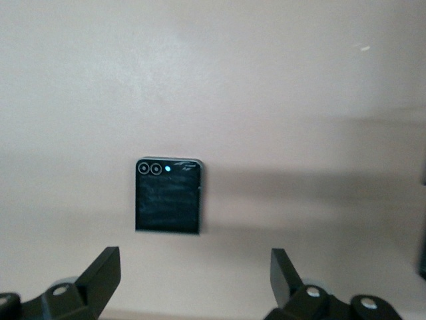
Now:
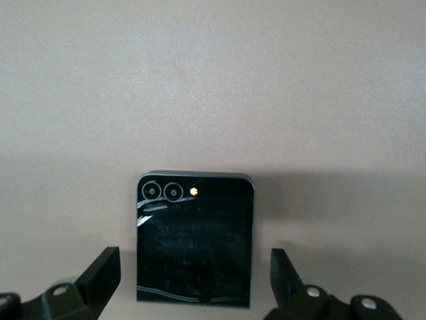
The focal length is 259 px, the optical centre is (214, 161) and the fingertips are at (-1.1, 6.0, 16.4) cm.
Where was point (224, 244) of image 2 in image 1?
[184, 199]
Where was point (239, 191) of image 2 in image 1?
[193, 168]
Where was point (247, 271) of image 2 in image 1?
[197, 214]
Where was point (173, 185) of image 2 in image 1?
[156, 165]
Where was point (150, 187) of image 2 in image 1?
[142, 166]
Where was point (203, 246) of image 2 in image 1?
[172, 199]
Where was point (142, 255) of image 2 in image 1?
[138, 205]
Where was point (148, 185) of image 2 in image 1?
[142, 164]
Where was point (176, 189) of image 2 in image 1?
[157, 167]
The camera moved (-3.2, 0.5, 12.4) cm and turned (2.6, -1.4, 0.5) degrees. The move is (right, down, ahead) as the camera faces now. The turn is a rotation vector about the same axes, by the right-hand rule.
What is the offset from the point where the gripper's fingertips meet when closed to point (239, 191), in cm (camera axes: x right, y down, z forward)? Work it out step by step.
Same point in image 1: (193, 168)
Lens distortion: small
Corrected for the turn = (193, 168) rotated by (-2.6, 1.4, -0.5) degrees = (199, 180)
Disparity in x = 199 − 239 = -40 px
Pixels from centre = 199 − 214 = -15 px
Depth = (focal length × move right − pixels from centre × move ahead) ÷ disparity = (259 × (-3.2) − (-15) × 12.4) ÷ (-40) = (-828.8 − (-186)) ÷ (-40) = -642.8 ÷ (-40) = 16.1 cm
Right of the camera = (x − centre x) × depth ÷ focal length = (239 − 214) × 16.1 ÷ 259 = 1.6 cm
Down from the camera = (y − centre y) × depth ÷ focal length = (191 − 161) × 16.1 ÷ 259 = 1.9 cm
From the fingertips = (right, down, depth) − fingertips = (1.6, 1.9, 16.1) − (-1.1, 6.0, 16.4) = (2.7, -4.1, -0.3) cm
Is that point where the fingertips would close? no
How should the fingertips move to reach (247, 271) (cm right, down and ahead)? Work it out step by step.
Same point in image 1: (197, 214)
Lens distortion: small
Corrected for the turn = (197, 214) rotated by (-2.6, 1.4, -0.5) degrees = (204, 226)
Disparity in y = 226 − 271 = -45 px
Pixels from centre = 226 − 161 = 65 px
Depth = (focal length × move down − pixels from centre × move ahead) ÷ disparity = (259 × 0.5 − 65 × 12.4) ÷ (-45) = (129.5 − 806) ÷ (-45) = -676.5 ÷ (-45) = 15.0 cm
Right of the camera = (x − centre x) × depth ÷ focal length = (247 − 214) × 15.0 ÷ 259 = 1.9 cm
Down from the camera = (y − centre y) × depth ÷ focal length = (271 − 161) × 15.0 ÷ 259 = 6.4 cm
From the fingertips = (right, down, depth) − fingertips = (1.9, 6.4, 15.0) − (-1.1, 6.0, 16.4) = (3.0, 0.4, -1.4) cm
Is that point where the fingertips would close? maybe
